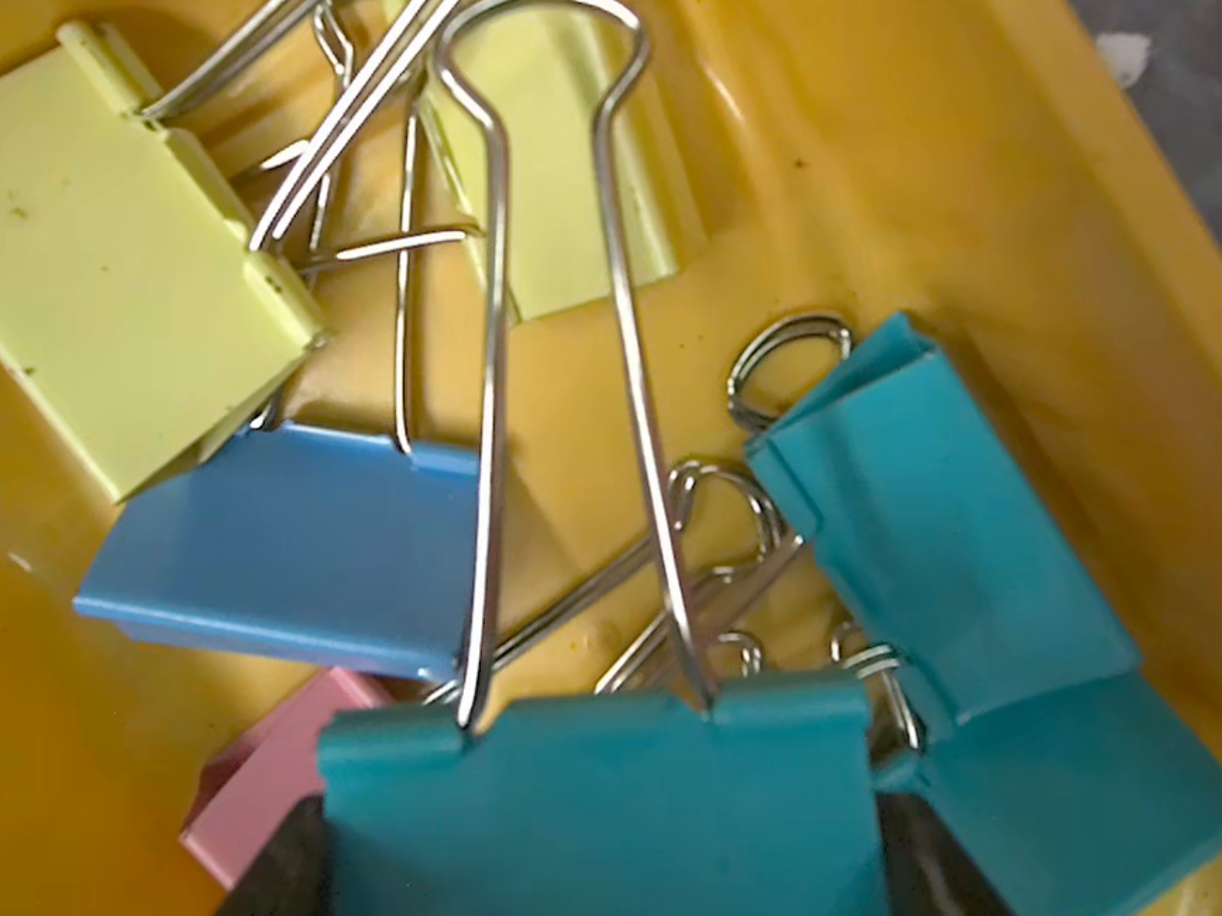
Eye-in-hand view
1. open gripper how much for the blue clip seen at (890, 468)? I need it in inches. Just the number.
1.2
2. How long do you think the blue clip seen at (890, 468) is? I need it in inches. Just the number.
2.1
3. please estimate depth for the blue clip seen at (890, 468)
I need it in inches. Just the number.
5.3
